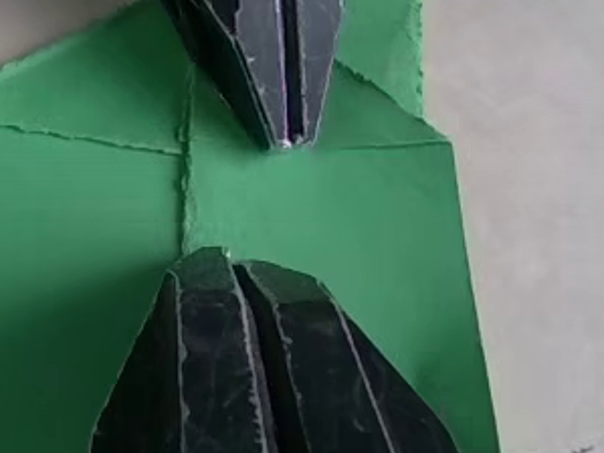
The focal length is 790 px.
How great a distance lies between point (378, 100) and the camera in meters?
0.121

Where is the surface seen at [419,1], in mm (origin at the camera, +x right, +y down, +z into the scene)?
(19, -36, 130)

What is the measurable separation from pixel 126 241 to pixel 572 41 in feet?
0.259

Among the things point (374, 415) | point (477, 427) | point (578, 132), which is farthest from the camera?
point (578, 132)

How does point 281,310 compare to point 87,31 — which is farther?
point 87,31

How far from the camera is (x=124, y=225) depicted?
10.6cm

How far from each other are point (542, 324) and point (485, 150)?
0.087ft

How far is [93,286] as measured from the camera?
0.102 meters

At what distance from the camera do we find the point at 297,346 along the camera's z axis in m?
0.073

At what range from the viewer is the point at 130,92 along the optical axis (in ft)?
0.376

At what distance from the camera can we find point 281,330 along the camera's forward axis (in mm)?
75

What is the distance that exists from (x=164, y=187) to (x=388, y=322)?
3.5 centimetres

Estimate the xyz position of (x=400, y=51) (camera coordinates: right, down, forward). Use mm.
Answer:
(15, -27, 125)

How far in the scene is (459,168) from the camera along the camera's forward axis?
118mm

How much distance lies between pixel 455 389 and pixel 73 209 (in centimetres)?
5.5

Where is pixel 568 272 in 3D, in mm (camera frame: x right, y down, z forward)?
(36, 6, 115)

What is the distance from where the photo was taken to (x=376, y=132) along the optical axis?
4.67 inches

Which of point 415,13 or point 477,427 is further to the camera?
point 415,13

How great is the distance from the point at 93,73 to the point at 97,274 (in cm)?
3.2

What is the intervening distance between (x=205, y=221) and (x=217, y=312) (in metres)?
0.034

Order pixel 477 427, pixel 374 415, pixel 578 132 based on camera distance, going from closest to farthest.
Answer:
pixel 374 415 → pixel 477 427 → pixel 578 132

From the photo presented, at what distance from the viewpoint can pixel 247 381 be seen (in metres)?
0.068
